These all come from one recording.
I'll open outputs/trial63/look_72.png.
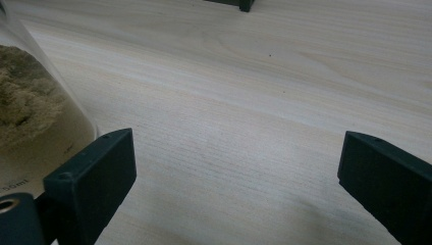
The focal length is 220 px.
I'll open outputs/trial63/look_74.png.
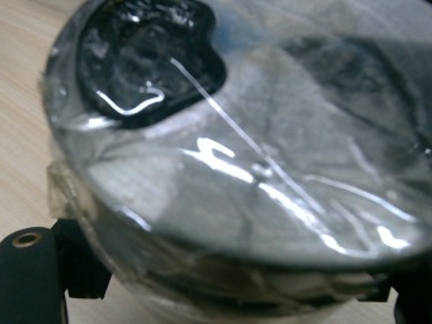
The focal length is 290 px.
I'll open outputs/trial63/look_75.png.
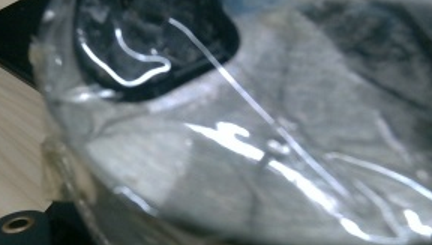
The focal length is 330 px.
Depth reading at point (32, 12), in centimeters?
30.1
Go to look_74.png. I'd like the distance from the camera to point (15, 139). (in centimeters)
15.1
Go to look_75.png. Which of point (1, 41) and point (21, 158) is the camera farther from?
point (1, 41)
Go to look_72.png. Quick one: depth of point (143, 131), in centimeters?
16.9
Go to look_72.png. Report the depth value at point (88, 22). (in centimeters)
25.0
